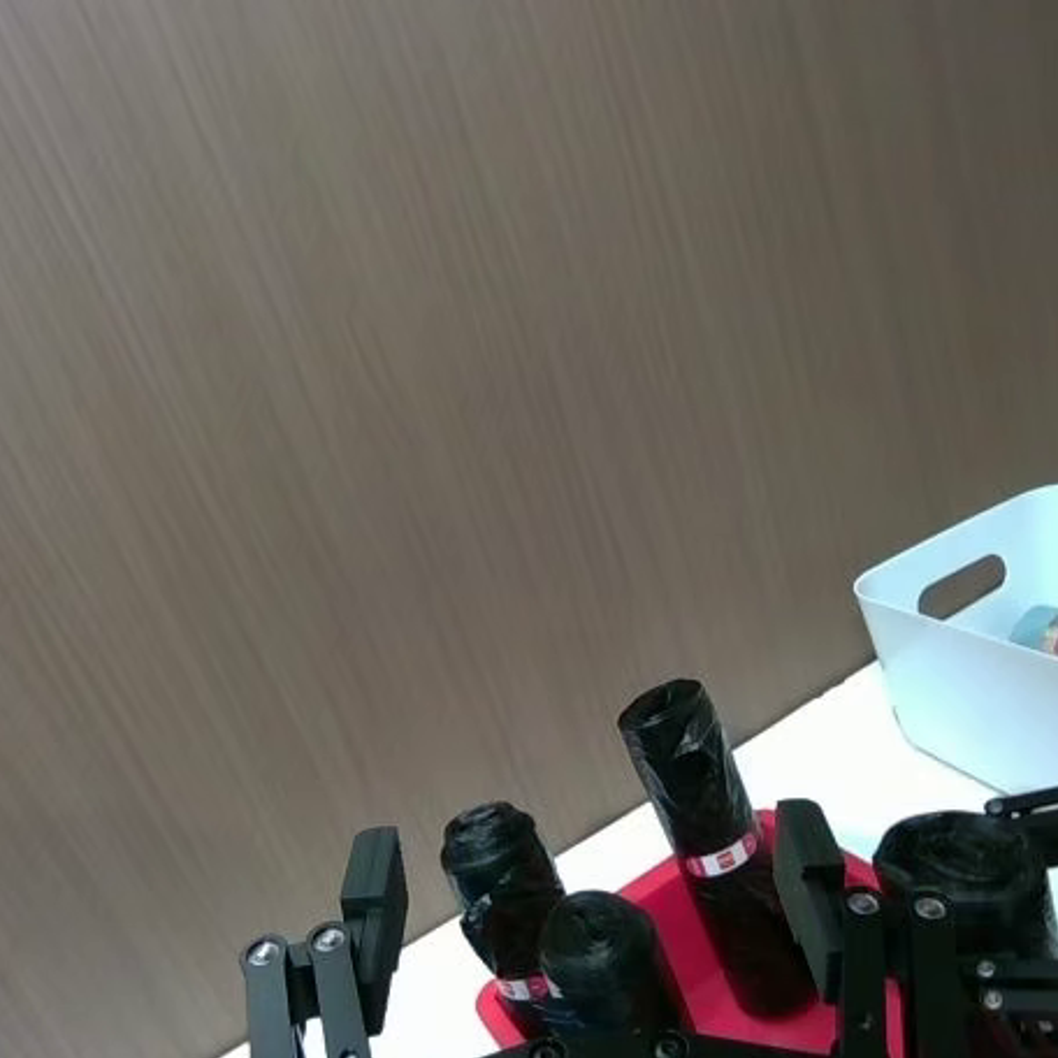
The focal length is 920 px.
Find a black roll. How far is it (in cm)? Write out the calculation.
Location: (606, 968)
Edge pixels: (541, 964), (664, 958)
Size in pixels = √((664 - 541)² + (964 - 958)²) = 123 px
Physical size ≈ 3.9 cm
Depth = focal length · physical size / size in pixels = 920 · 3.9 / 123 = 29.2 cm
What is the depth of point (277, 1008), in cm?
14.6
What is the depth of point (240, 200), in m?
0.478
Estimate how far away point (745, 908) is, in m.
0.410
